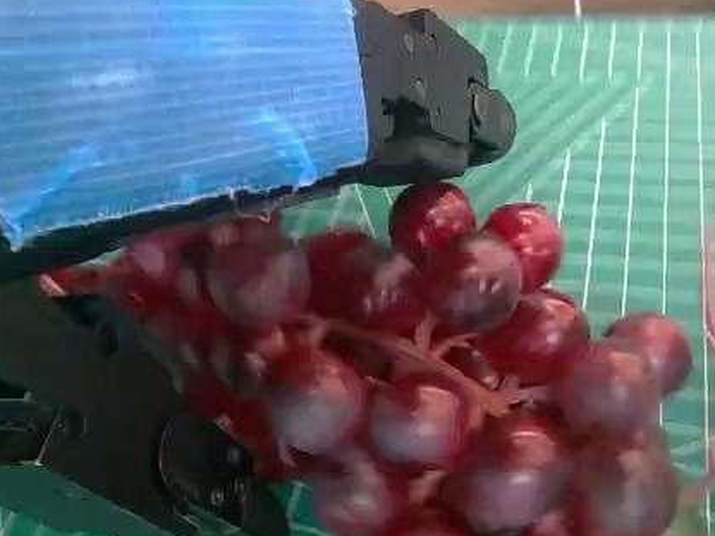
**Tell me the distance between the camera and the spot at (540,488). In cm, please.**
Roughly 10.2 centimeters.

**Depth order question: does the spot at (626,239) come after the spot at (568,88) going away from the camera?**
No.

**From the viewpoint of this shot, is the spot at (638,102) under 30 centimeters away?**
Yes.

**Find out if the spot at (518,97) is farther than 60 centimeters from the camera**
No.

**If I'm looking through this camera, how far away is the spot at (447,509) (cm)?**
Roughly 11.1 centimeters.

